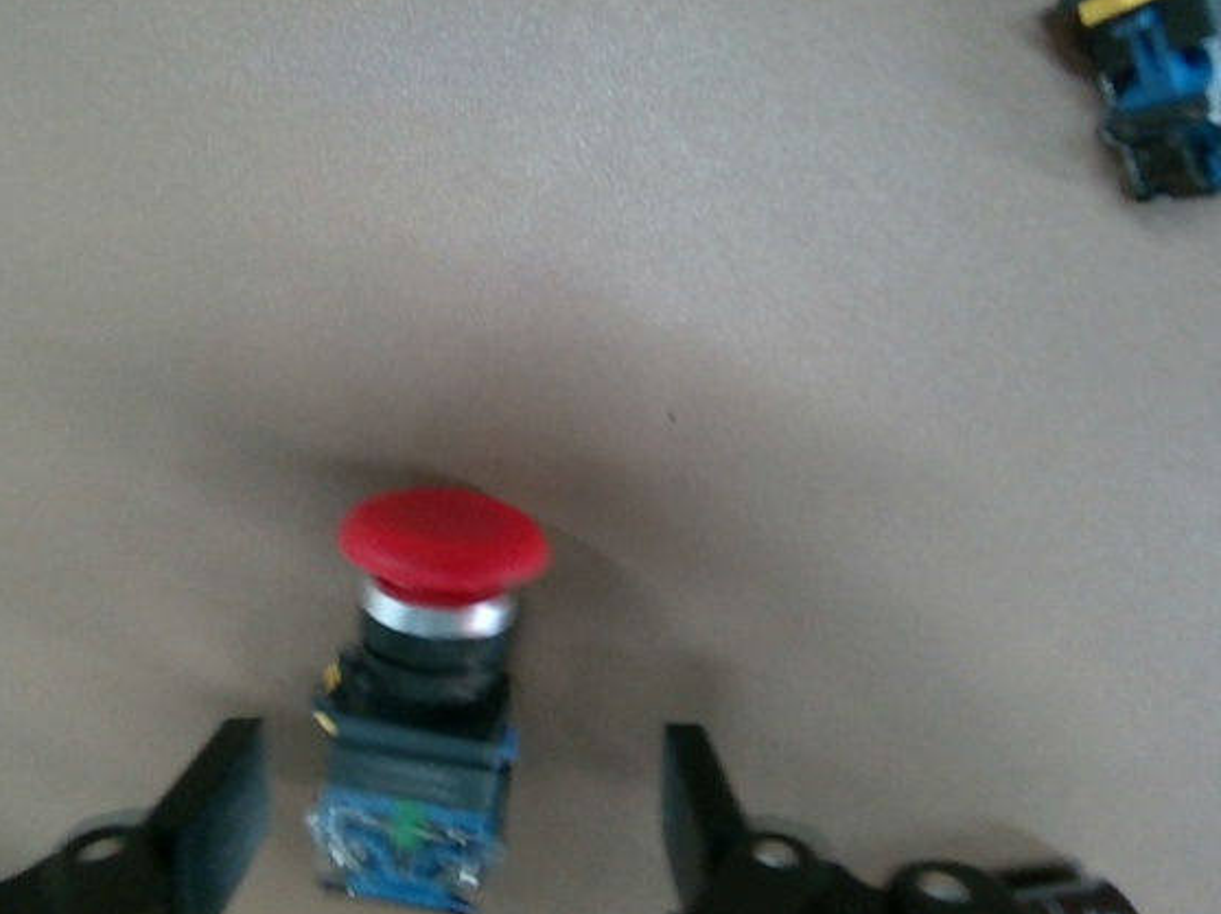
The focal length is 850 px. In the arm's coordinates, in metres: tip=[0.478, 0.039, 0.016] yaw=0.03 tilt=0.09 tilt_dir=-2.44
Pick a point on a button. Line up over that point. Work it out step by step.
Button: pixel (427, 676)
Going straight down, the gripper lands at: (470, 759)
Error right in the picture ~ -0.007 m
Error up in the picture ~ 0.018 m
Picture right, in the arm's axes = (cos(yaw), sin(yaw)) = (cos(0.03), sin(0.03)) = (1.000, 0.030)
Picture up, in the arm's axes = (-sin(yaw), cos(yaw)) = (-0.030, 1.000)
Move = error right * picture right + error up * picture up = -0.007 * (1.000, 0.030) + 0.018 * (-0.030, 1.000) = (-0.008, 0.018) m
New position = tip + move = (0.478, 0.039) + (-0.008, 0.018) = (0.470, 0.057) m
Distance to move = sqrt((-0.008)**2 + 0.018**2) = 0.01970 m
Lined up before moving (within 0.02 m)? 0.01970 < 0.02, so yes
